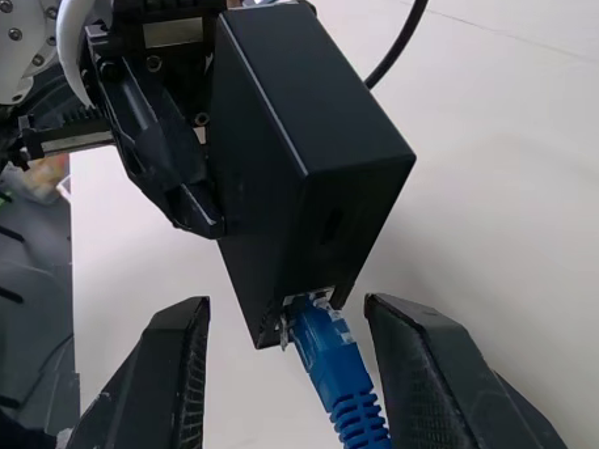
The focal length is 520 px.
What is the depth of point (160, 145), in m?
0.128
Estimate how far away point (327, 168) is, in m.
0.080
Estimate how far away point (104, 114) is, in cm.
16.5
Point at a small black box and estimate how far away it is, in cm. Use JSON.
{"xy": [311, 161], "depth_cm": 8.0}
